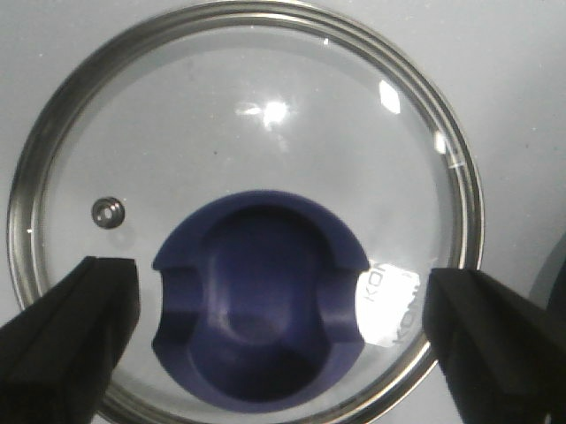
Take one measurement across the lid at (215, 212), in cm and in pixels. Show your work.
True size ≈ 17.8 cm
Opposite edges: (8, 212), (482, 212)
Size in the image = 482 - 8 = 474 px
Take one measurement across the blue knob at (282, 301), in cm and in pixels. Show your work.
True size ≈ 5.2 cm
Opposite edges: (162, 300), (354, 302)
Size in the image = √((354 - 162)² + (302 - 300)²) = 192 px
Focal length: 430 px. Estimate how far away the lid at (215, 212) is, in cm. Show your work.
Depth = focal length × true size / size in the image = 430 × 17.8 / 474 = 16.1 cm
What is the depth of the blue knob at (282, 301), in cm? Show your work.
Depth = focal length × true size / size in the image = 430 × 5.2 / 192 = 11.6 cm
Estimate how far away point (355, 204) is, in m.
0.174
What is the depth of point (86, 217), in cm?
16.5
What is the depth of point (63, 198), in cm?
16.3
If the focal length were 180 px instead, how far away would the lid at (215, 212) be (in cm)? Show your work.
Depth = focal length × true size / size in the image = 180 × 17.8 / 474 = 6.8 cm
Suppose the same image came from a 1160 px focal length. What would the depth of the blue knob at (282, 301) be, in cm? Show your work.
Depth = focal length × true size / size in the image = 1160 × 5.2 / 192 = 31.4 cm
